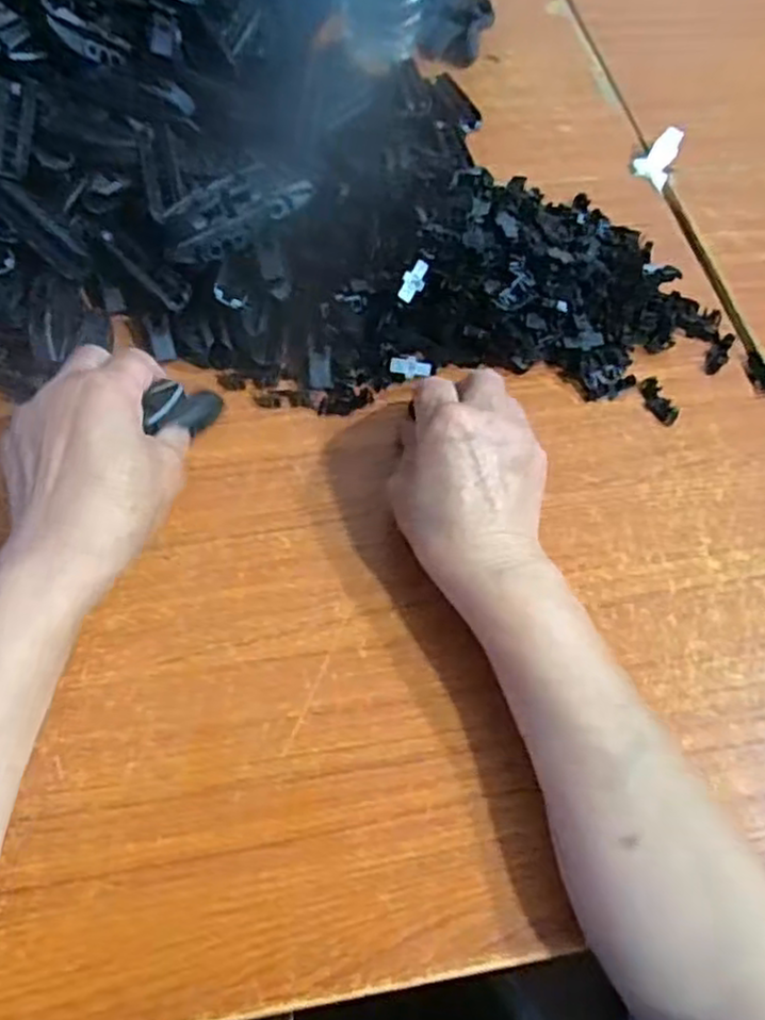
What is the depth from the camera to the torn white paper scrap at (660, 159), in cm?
59.1
